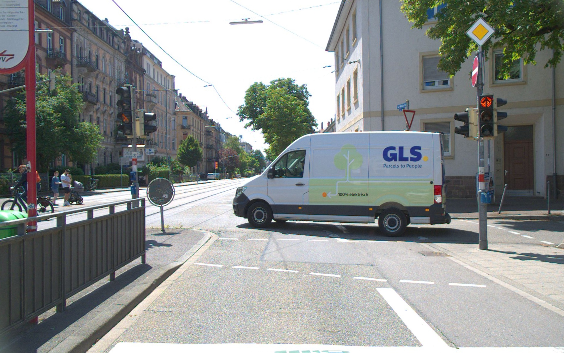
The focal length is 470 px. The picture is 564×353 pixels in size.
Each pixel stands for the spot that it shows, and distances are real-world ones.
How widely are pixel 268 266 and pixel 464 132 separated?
16.2 feet

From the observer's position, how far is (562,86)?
19.9 metres

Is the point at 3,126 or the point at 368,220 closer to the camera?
the point at 368,220

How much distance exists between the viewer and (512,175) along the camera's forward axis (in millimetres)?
21535

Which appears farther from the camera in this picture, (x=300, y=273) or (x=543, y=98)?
(x=543, y=98)

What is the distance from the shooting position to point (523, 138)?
21.3 metres

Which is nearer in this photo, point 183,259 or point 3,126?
point 183,259

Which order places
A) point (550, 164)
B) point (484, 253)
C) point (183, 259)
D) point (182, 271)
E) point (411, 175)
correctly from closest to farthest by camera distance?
point (182, 271), point (183, 259), point (484, 253), point (411, 175), point (550, 164)

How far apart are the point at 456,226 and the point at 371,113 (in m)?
10.8

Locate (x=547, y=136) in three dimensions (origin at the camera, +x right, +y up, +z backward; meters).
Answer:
(11.08, 1.52, -20.19)

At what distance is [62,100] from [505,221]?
33.1 meters

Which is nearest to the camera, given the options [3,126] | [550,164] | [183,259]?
[183,259]

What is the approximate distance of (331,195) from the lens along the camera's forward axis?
12.5m

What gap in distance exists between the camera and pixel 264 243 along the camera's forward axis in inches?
416

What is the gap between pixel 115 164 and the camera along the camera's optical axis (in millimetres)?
59132

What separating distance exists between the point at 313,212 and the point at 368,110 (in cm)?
1182

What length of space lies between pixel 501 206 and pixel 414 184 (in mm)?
6423

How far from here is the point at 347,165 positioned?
12.3m

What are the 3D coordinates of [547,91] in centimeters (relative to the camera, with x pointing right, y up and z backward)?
(1109, 331, -2016)

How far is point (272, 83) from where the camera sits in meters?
63.3

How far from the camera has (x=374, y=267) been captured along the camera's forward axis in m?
8.14

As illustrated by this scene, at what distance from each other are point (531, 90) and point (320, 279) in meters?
17.4

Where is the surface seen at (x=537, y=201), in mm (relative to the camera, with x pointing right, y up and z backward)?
(10136, -1074, -19187)
